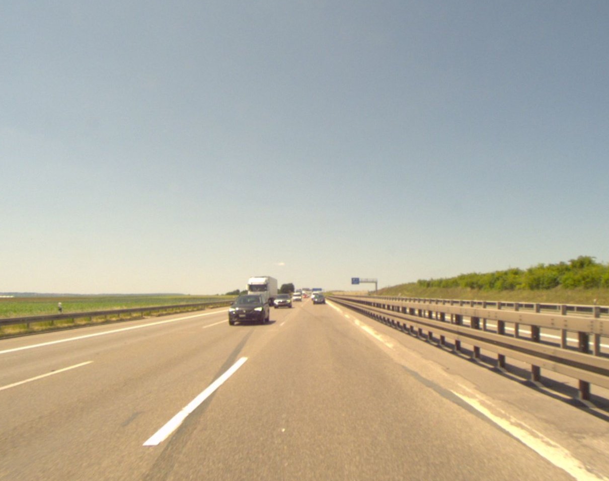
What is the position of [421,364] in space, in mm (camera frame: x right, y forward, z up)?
(2619, 10003, -2799)

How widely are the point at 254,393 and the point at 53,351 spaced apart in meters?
10.2

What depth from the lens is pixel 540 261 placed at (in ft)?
225

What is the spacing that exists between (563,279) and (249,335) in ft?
166

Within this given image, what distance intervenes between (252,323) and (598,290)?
40.8 m

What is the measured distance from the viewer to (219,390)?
26.4ft

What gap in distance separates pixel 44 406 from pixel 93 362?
16.7ft

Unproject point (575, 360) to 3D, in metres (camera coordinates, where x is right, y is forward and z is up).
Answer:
(6.24, 10.18, -2.78)

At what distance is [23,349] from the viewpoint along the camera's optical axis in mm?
15132

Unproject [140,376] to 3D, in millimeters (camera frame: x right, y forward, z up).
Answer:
(-3503, 9517, -2903)

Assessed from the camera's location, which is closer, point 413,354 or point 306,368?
point 306,368

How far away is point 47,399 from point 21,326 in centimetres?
1615

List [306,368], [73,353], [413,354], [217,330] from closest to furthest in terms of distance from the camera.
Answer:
[306,368] < [413,354] < [73,353] < [217,330]

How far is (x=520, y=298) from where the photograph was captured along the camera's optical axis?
61778mm

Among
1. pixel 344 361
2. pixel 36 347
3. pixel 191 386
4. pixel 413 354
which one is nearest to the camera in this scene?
pixel 191 386

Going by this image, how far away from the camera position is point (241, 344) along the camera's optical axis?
14959mm

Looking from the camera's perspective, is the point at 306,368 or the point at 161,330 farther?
the point at 161,330

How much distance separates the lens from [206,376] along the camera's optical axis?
9191 millimetres

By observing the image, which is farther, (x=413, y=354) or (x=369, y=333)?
(x=369, y=333)

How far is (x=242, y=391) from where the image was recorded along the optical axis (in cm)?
770

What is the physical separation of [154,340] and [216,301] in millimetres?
42516

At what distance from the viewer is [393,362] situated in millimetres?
10320

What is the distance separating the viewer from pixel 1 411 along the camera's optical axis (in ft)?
22.3
